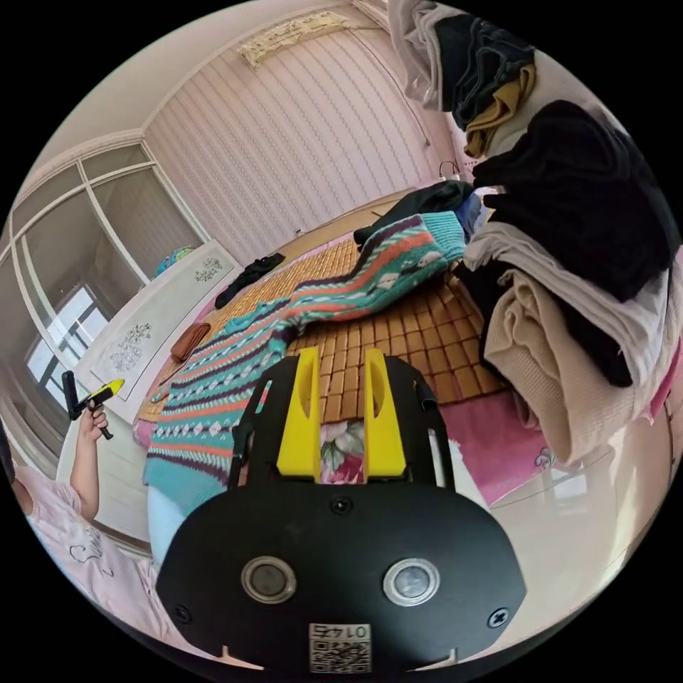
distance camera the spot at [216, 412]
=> 14.2 in
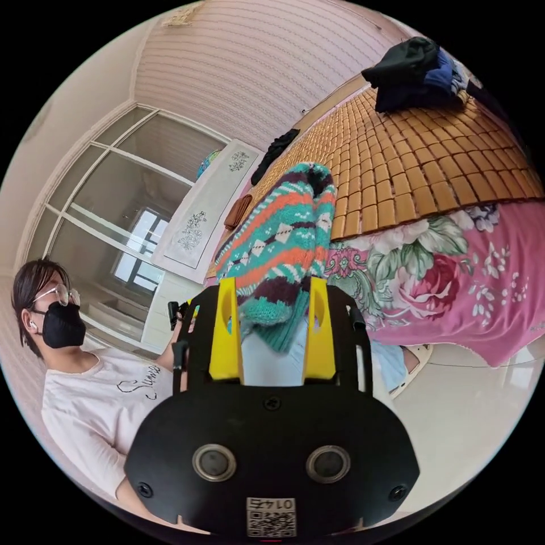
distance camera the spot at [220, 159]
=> 60.1 in
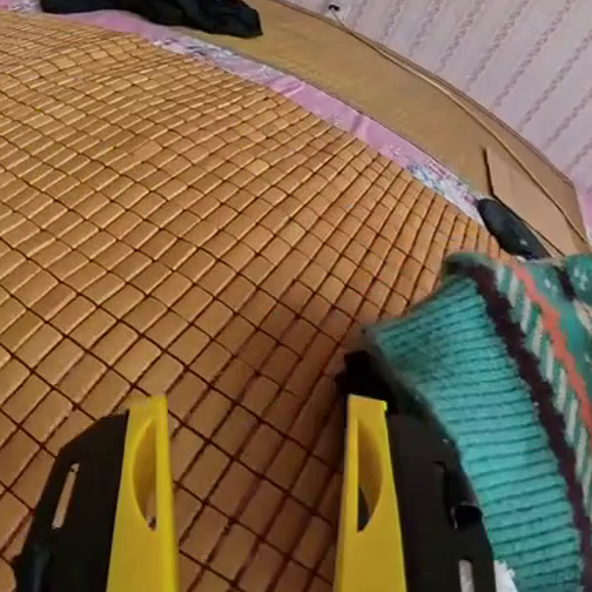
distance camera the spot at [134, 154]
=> 17.5 in
